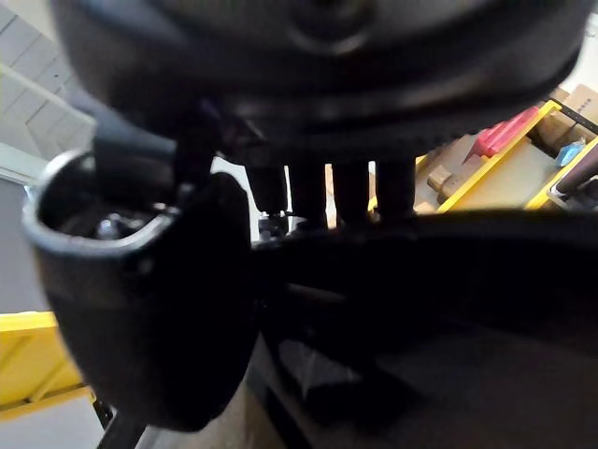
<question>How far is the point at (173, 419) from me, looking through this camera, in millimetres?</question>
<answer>65 millimetres</answer>
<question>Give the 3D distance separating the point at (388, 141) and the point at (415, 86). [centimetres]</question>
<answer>1.4 centimetres</answer>
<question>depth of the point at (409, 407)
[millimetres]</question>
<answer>62 millimetres</answer>
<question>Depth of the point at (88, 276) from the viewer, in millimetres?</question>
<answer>46 millimetres</answer>
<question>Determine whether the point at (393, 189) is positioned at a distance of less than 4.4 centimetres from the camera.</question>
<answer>no</answer>
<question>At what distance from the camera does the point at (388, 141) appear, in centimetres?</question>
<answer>6.3 centimetres</answer>
